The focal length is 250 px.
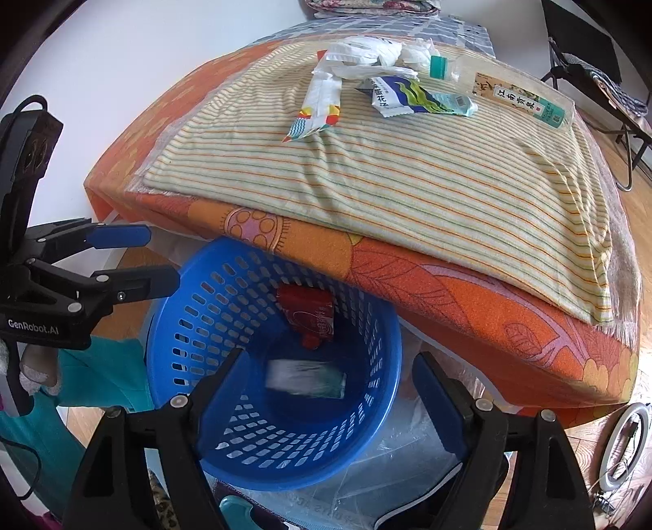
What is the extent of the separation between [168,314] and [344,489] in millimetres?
391

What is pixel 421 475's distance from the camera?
1.042 feet

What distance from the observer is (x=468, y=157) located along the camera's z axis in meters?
0.164

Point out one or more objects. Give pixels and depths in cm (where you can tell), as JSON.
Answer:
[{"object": "red box", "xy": [309, 314], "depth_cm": 35.4}, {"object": "folding chair", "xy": [591, 54]}, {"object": "carton", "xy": [306, 376], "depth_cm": 39.0}, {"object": "ring light", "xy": [623, 444]}]

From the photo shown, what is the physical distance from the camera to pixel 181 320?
0.257m

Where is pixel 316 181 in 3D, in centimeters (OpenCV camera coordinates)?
(-0.9, -7.6, 17.6)

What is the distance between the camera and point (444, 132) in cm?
17.7

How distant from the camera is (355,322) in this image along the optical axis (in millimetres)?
364

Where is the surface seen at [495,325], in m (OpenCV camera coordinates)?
(0.101, 0.026, 0.127)

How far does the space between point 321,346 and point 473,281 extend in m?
0.313

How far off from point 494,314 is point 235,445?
0.884 feet

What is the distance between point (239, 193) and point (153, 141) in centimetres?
33.7

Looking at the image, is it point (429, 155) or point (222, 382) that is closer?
point (222, 382)

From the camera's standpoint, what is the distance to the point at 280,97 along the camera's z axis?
0.242 metres

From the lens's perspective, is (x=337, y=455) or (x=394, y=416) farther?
(x=394, y=416)

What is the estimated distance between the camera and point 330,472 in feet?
0.477

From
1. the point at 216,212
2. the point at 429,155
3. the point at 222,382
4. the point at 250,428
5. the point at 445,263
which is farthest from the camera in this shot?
the point at 250,428

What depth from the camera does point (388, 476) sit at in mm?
326
